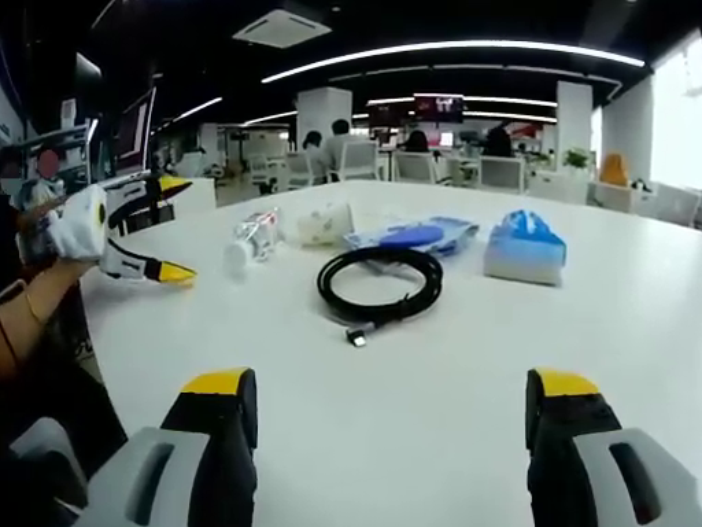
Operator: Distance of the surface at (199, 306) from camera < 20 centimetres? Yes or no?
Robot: No.
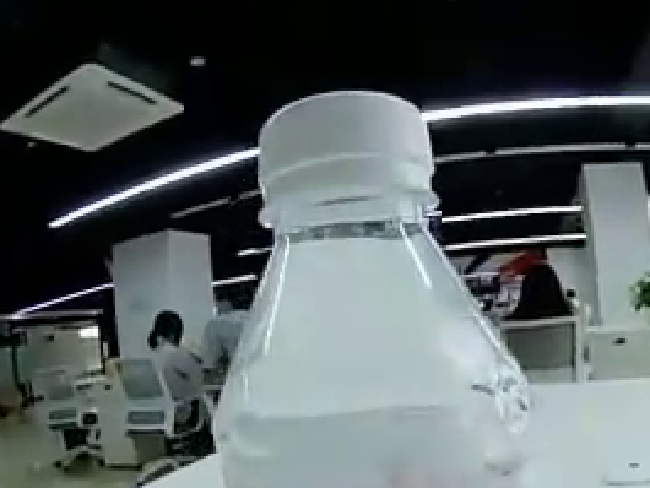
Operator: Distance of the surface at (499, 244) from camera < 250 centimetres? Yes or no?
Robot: No.
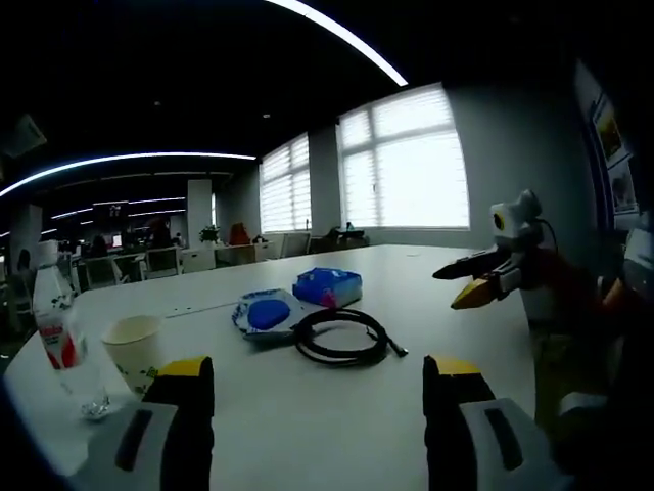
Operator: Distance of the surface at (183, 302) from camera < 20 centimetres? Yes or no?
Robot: No.
